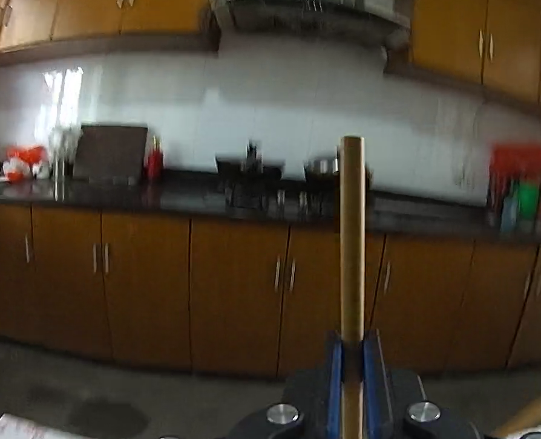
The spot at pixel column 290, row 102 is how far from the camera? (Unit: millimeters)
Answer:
about 1904 mm
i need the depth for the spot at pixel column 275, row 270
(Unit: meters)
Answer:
about 1.45 m
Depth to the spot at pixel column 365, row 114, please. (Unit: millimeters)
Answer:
about 1912 mm
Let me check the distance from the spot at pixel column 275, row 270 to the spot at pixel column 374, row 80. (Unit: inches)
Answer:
about 46 in
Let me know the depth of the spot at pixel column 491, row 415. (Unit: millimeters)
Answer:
about 1268 mm
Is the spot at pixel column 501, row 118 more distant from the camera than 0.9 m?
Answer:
yes
